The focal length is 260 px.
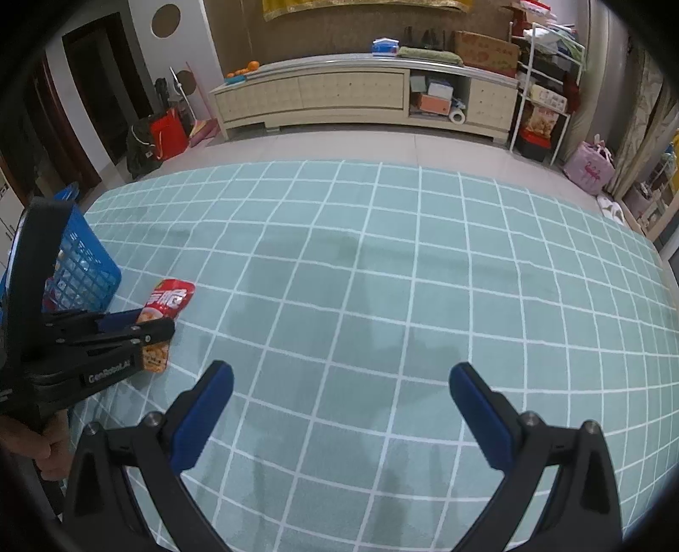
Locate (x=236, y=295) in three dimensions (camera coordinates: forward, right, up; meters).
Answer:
(0.197, -0.084, -0.005)

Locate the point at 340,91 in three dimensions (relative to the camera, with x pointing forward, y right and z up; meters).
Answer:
(1.048, -0.003, 1.001)

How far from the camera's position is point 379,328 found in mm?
172

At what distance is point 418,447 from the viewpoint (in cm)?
12.9

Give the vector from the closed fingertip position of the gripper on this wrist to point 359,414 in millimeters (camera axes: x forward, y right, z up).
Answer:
(15, 10, -39)

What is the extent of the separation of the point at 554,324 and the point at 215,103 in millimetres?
1754

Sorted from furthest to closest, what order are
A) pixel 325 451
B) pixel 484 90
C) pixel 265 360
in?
pixel 484 90 > pixel 265 360 > pixel 325 451

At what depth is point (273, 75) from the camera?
97.9 centimetres

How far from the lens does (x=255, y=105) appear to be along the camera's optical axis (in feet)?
3.761

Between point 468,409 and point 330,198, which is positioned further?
point 330,198

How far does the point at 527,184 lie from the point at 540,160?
0.333 meters

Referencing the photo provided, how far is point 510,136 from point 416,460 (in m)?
1.571

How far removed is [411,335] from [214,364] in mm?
122

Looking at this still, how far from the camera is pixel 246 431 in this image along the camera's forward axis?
14.1 centimetres

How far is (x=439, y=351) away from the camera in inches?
6.27

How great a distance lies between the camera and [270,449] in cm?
13.5

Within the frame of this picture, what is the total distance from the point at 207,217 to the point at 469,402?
28.9cm

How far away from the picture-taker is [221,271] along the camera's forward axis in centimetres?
21.2

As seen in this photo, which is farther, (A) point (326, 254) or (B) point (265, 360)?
(A) point (326, 254)

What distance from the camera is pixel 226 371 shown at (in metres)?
0.097

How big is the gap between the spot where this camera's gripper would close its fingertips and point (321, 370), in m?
0.038

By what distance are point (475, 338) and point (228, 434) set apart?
17.9 centimetres

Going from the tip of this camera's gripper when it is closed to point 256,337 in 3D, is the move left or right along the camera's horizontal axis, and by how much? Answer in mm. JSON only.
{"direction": "left", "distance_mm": 61}

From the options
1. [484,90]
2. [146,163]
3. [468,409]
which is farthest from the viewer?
[146,163]

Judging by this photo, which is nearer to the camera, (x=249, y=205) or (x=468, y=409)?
(x=468, y=409)

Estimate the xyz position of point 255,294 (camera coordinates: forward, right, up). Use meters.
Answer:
(0.196, -0.067, -0.004)

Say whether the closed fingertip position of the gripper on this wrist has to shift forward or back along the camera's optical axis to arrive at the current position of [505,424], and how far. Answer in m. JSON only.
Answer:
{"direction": "back", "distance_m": 0.068}
